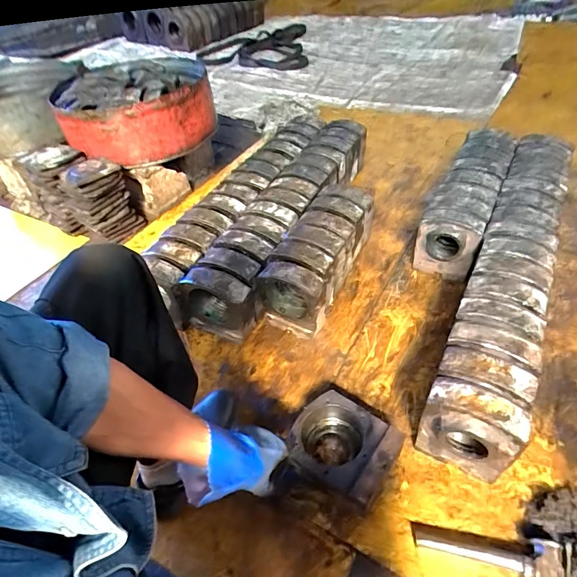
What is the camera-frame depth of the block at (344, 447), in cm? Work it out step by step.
Edge pixels: (295, 418), (391, 469)
True size across the view ≈ 21.3 cm
Size in the image = sqrt((391 - 295)^2 + (469 - 418)^2) = 109 px
Focal length ≈ 390 px
Depth = focal length * true size / size in the image = 390 * 21.3 / 109 = 76.2 cm
